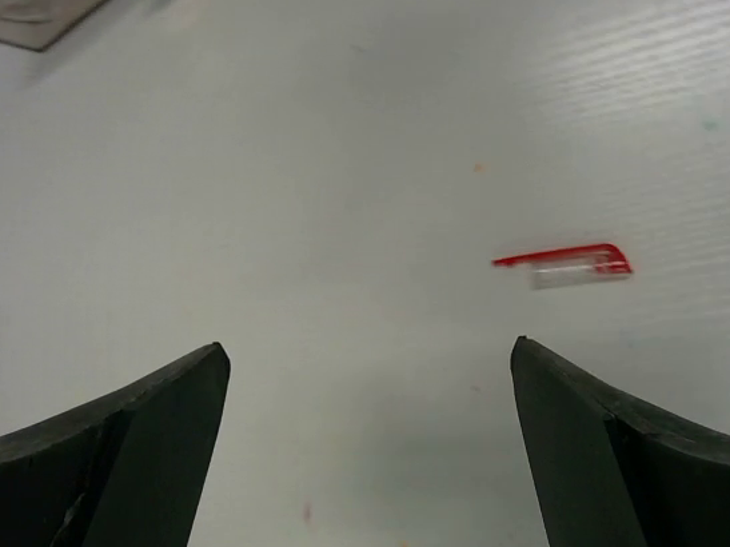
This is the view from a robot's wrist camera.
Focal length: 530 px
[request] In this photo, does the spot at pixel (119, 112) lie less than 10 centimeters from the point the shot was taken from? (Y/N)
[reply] N
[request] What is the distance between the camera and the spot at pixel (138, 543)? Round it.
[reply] 10 centimeters
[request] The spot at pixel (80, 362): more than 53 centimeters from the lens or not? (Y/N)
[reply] N
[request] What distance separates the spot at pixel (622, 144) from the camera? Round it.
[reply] 19 centimeters
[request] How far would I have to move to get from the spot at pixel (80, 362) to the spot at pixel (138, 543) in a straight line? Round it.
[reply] 27 centimeters
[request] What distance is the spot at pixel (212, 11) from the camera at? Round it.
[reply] 27 centimeters
